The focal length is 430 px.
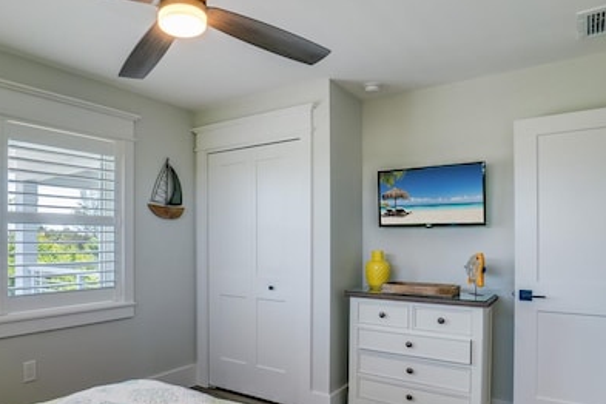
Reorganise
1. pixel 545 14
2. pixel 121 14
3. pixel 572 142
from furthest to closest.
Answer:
pixel 572 142, pixel 545 14, pixel 121 14

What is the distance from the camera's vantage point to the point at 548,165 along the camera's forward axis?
3095mm

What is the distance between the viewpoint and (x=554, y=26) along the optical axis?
8.96ft

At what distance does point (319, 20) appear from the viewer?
8.06 feet

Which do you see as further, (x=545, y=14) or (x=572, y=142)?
(x=572, y=142)

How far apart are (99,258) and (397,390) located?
2.33m

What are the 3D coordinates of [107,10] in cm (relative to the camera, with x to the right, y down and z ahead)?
(-100, -96, 214)

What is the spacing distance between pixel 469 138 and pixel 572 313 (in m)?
1.35

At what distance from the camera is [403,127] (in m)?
3.68

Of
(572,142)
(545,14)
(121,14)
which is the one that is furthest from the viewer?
(572,142)

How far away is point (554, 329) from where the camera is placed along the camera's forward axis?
9.76 feet

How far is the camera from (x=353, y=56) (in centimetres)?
293

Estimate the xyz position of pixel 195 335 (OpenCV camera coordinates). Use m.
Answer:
(-0.99, 1.22, 3.69)

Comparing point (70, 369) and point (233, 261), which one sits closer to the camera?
point (70, 369)

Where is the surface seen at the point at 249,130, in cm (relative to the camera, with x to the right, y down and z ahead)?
(-47, -57, 355)

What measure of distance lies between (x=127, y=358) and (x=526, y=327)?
111 inches

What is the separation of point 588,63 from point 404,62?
44.1 inches

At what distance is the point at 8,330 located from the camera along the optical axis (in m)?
2.31

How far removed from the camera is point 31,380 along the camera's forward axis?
2.39 m

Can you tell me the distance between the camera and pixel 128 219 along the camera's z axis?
3.16 m

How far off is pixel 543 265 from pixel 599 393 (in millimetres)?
816

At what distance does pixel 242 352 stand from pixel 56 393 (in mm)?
1480

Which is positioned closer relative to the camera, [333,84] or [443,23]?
[443,23]
